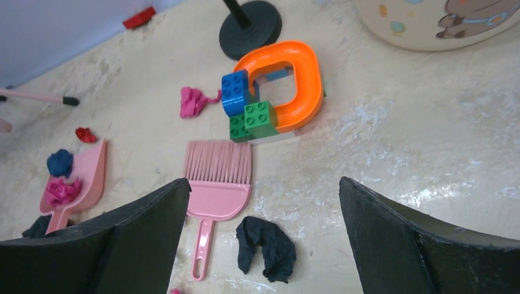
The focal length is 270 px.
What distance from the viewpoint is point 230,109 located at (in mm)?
349

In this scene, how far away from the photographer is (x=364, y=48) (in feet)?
1.164

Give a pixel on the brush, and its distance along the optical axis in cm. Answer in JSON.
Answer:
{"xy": [217, 183], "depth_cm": 37.4}

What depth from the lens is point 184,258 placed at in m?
0.370

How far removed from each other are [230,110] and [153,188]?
193 mm

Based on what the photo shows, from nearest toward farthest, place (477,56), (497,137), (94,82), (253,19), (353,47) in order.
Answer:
(497,137) < (477,56) < (353,47) < (253,19) < (94,82)

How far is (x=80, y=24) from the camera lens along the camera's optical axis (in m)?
0.600

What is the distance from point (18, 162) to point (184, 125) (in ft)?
1.541

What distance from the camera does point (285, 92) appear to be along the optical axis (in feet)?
1.258

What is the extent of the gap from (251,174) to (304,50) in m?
0.180

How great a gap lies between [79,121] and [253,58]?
0.425 m

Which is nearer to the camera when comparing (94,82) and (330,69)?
(330,69)

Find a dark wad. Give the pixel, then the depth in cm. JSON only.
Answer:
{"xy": [266, 247], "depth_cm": 31.1}

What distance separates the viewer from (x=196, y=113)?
430 mm

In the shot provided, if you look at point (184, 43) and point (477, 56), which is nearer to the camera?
point (477, 56)

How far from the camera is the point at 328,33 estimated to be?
384 mm

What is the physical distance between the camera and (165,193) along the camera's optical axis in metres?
0.114

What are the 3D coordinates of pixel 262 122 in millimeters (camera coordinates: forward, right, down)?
(316, -3, -34)

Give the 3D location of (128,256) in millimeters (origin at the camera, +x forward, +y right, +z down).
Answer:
(82, -42, 33)
